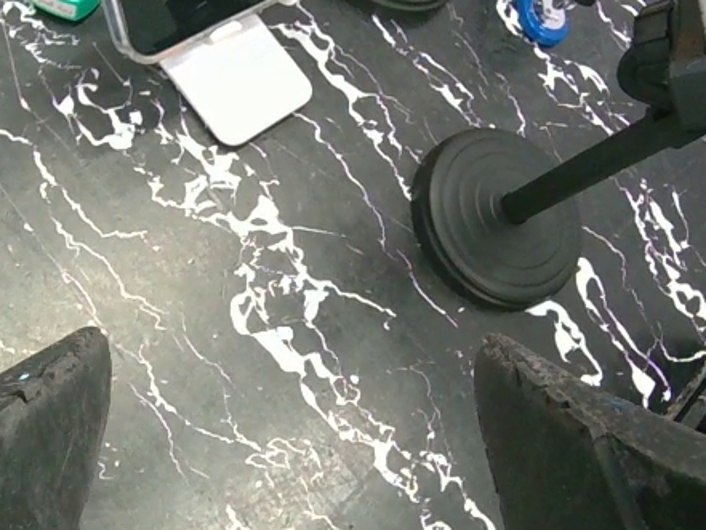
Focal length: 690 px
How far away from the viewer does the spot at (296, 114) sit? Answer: approx. 0.387 meters
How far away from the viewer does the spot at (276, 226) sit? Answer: approx. 0.362 meters
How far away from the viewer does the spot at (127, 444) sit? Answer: approx. 0.301 meters
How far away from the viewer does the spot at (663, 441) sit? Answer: approx. 0.088 meters
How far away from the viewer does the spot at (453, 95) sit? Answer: approx. 0.441 meters
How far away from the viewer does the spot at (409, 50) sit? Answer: approx. 0.436 meters
